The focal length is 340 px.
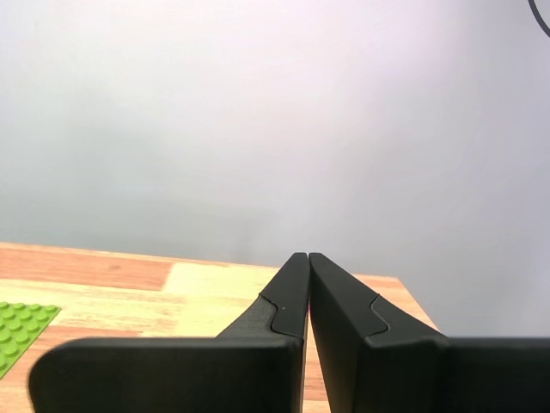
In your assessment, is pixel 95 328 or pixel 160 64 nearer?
pixel 95 328

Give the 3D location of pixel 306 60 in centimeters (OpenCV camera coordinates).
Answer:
(7.0, -39.8, 92.3)

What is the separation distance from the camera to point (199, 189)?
1.018m

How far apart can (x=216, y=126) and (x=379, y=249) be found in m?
0.648

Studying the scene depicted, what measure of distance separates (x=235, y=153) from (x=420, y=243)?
675 millimetres

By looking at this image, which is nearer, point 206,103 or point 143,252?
point 206,103

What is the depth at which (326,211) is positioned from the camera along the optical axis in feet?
3.506

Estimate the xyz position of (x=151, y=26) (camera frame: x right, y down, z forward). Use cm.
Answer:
(-33.4, -46.7, 87.1)

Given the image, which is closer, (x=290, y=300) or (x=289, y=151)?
(x=290, y=300)

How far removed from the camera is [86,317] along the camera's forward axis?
36.9 cm

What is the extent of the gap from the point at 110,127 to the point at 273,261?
24.76 inches

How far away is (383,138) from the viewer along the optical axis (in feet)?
3.305

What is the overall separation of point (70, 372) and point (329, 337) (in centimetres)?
5.7

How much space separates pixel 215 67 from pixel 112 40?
0.888 feet

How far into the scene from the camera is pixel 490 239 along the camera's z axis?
1143 millimetres

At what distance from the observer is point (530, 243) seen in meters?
1.159

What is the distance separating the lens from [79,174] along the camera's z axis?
3.198 ft

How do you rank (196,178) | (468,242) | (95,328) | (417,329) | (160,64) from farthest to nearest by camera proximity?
(468,242) > (196,178) > (160,64) > (95,328) > (417,329)

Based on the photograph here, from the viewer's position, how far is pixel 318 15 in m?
0.891

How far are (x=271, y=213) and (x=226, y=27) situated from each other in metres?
0.535

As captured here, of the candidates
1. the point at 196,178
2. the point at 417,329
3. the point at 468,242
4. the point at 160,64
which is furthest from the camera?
the point at 468,242

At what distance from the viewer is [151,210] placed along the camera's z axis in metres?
1.026

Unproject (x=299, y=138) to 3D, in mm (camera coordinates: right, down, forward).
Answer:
(55, -199, 989)
